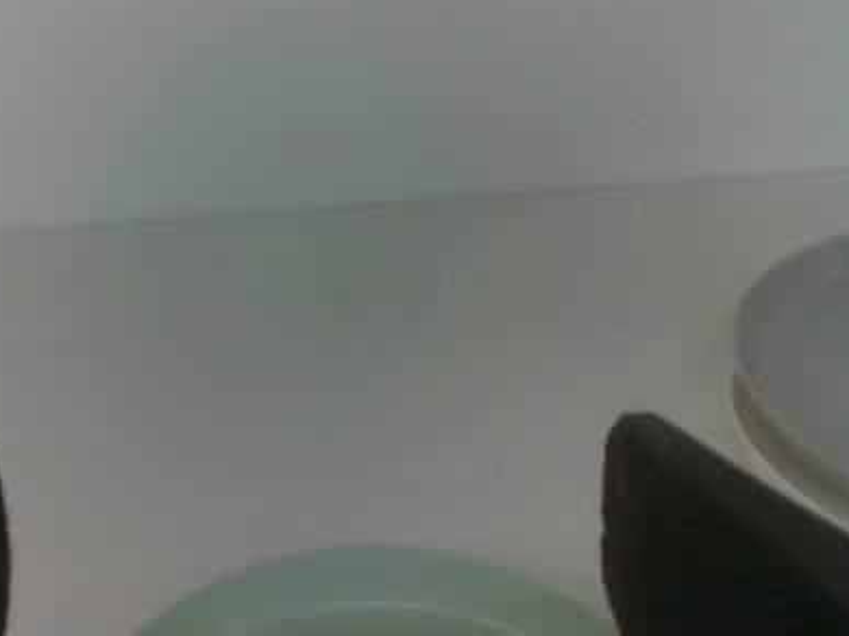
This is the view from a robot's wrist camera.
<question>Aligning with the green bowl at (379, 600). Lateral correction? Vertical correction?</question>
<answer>Move 31 mm to the right and 166 mm down.</answer>
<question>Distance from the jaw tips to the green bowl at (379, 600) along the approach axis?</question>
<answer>The green bowl at (379, 600) is 177 mm ahead.</answer>
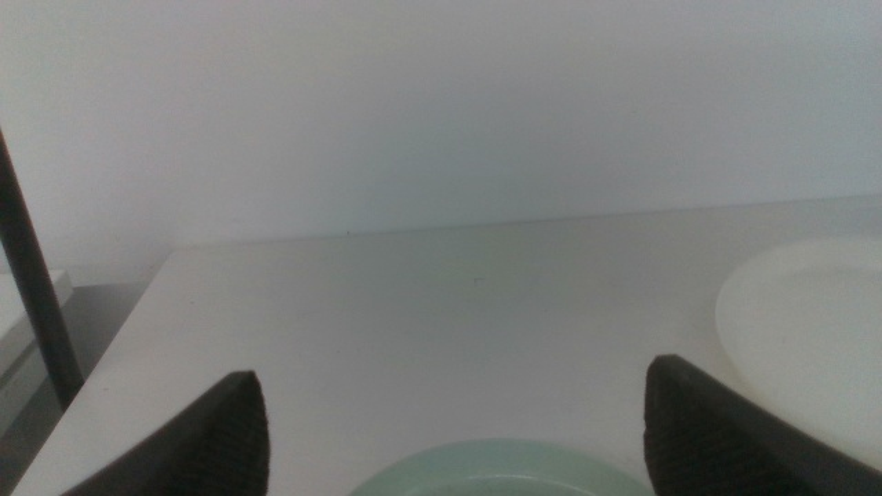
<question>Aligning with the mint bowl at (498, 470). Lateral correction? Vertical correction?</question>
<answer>Move 28 mm to the right and 168 mm down.</answer>
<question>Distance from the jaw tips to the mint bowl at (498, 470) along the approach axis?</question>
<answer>The mint bowl at (498, 470) is 181 mm ahead.</answer>
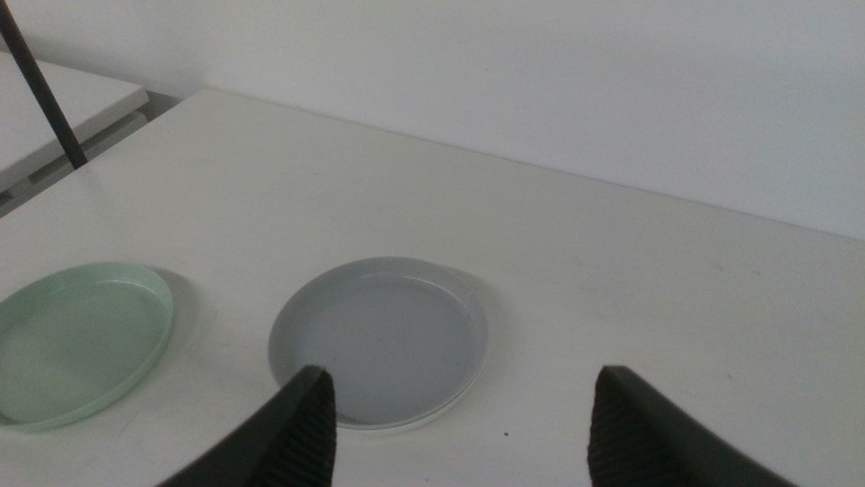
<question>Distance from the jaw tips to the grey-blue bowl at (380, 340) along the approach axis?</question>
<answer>The grey-blue bowl at (380, 340) is 366 mm ahead.</answer>
